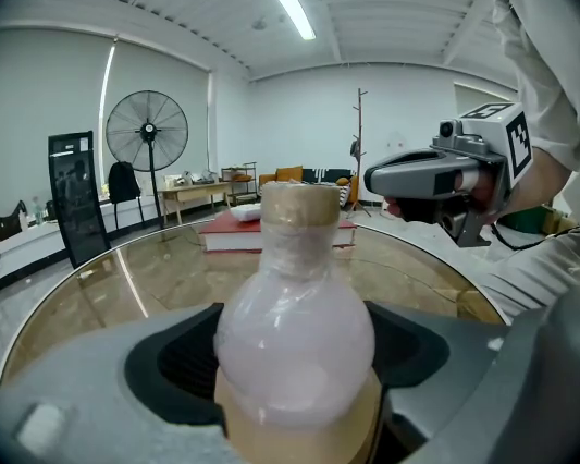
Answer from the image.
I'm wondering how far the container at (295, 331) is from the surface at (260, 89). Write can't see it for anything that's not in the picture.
4.21 m
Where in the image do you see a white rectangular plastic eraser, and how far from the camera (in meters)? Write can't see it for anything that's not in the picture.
can't see it
